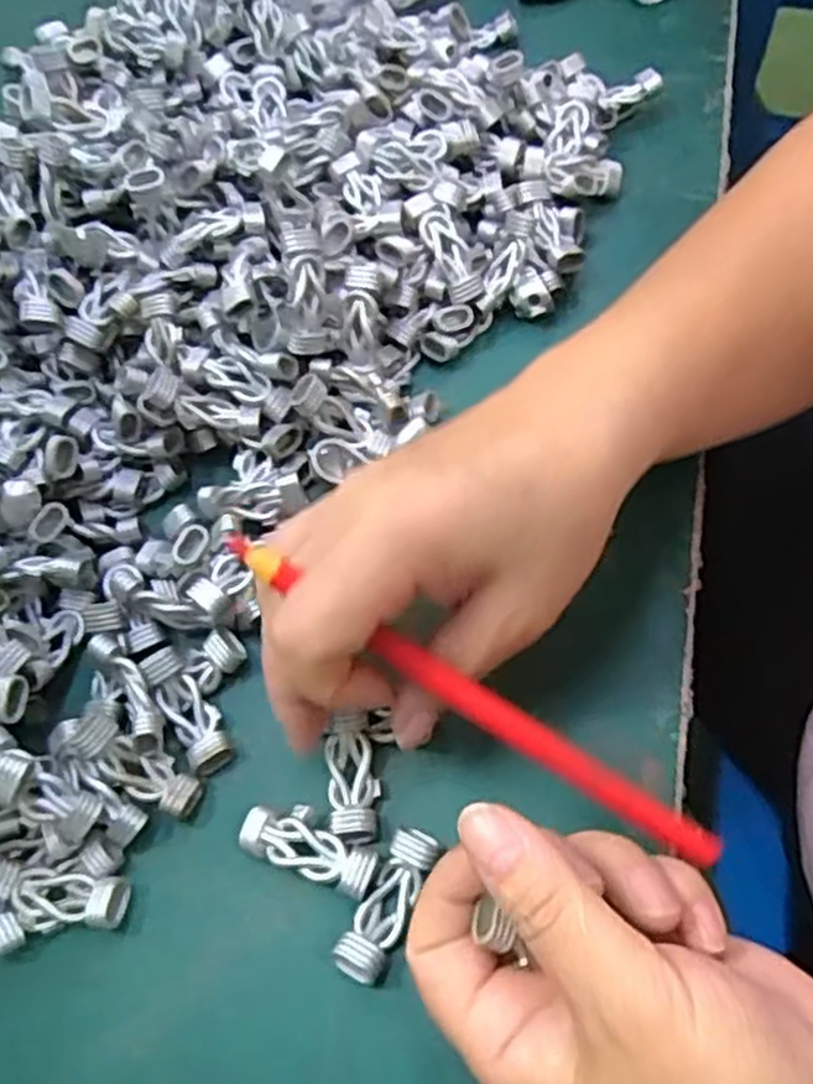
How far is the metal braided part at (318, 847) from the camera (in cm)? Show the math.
Opposite edges: (245, 817), (376, 873)
True size ≈ 4.5 cm
Size in pixels = √((376 − 245)² + (873 − 817)²) = 142 px
Focal length ≈ 880 px
Depth = focal length × true size ÷ size in pixels = 880 × 4.5 ÷ 142 = 27.9 cm
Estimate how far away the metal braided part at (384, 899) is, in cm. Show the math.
Opposite edges: (422, 831), (350, 979)
True size ≈ 5.1 cm
Size in pixels = √((422 − 350)² + (979 − 831)²) = 165 px
Depth = focal length × true size ÷ size in pixels = 880 × 5.1 ÷ 165 = 27.2 cm
